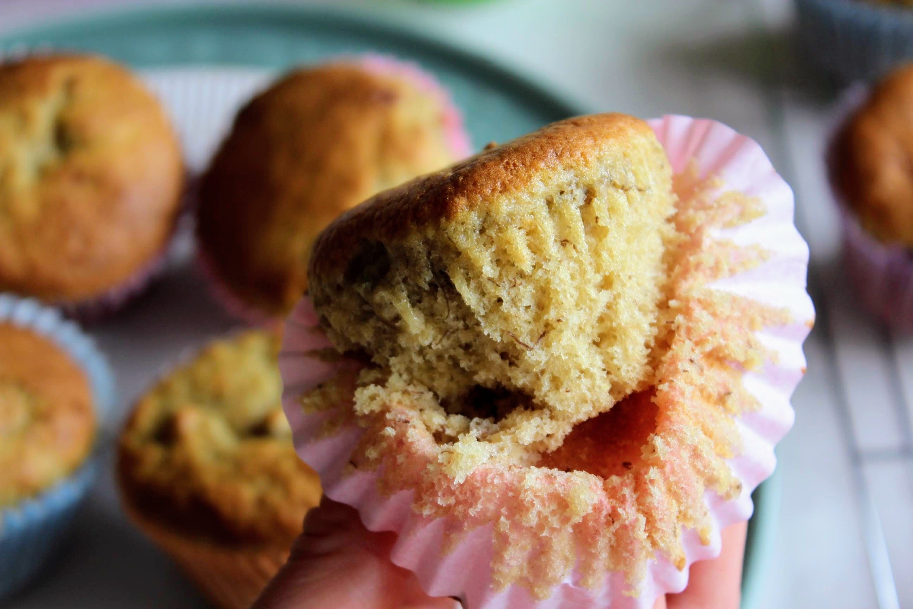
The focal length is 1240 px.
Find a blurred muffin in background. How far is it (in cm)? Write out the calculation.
Location: (314, 170)
Edges: (204, 269), (420, 71)
Apparent size = sqrt((420 - 204)^2 + (269 - 71)^2) = 293 px
Real size ≈ 6.8 cm
Distance = focal length * real size / apparent size = 1240 * 6.8 / 293 = 28.8 cm
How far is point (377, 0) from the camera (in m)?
0.381
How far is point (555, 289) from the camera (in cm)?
16.5
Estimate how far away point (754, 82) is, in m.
0.342
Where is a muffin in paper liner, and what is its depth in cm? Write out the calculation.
Location: (374, 68)
Edges: (221, 303), (434, 78)
Apparent size = sqrt((434 - 221)^2 + (303 - 78)^2) = 310 px
Real size ≈ 7.5 cm
Distance = focal length * real size / apparent size = 1240 * 7.5 / 310 = 30.0 cm
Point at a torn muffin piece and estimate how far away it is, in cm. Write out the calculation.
Location: (508, 278)
Edges: (341, 350), (673, 207)
Apparent size = sqrt((673 - 341)^2 + (350 - 207)^2) = 361 px
Real size ≈ 4.9 cm
Distance = focal length * real size / apparent size = 1240 * 4.9 / 361 = 16.8 cm
